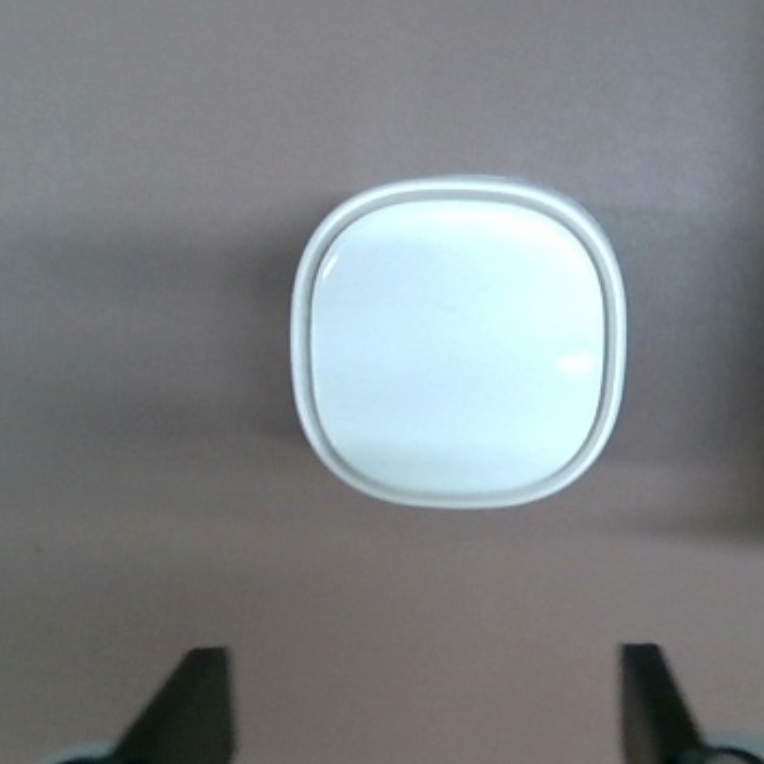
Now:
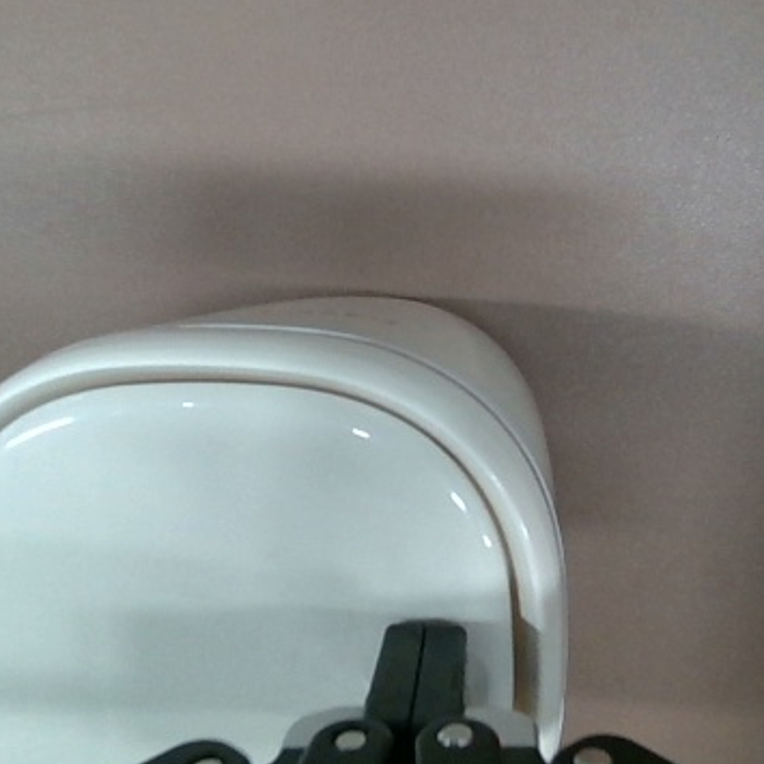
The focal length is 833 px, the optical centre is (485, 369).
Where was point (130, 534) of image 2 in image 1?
[418, 269]
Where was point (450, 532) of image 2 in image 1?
[577, 261]
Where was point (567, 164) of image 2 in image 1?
[591, 109]
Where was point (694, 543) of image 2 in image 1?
[675, 350]
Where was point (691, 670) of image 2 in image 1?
[676, 435]
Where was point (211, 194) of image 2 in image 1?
[365, 132]
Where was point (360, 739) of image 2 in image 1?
on the gripper
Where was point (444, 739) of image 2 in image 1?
on the gripper
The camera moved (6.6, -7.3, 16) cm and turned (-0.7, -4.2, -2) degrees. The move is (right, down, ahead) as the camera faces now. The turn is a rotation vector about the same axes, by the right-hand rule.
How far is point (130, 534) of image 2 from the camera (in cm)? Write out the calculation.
In image 1: (418, 269)
Lens distortion: small
Without the rotation = (418, 269) rotated by (0.7, 4.2, 2) degrees = (483, 258)
Parallax in x = 483 - 130 = 353 px
Pixels from centre = 483 - 485 = -2 px
Depth = (focal length · move right - pixels from centre · move ahead) / parallax = (833 · 6.6 - (-2) · 16) / 353 = (5497.8 - (-32)) / 353 = 5529.8 / 353 = 15.7 cm
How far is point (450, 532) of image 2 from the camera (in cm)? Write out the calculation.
In image 1: (577, 261)
Lens distortion: small
Without the rotation = (577, 261) rotated by (0.7, 4.2, 2) degrees = (644, 254)
Parallax in y = 254 - 532 = -278 px
Pixels from centre = 254 - 369 = -115 px
Depth = (focal length · move down - pixels from centre · move ahead) / parallax = (833 · (-7.3) - (-115) · 16) / (-278) = (-6080.9 - (-1840)) / (-278) = -4240.9 / (-278) = 15.3 cm
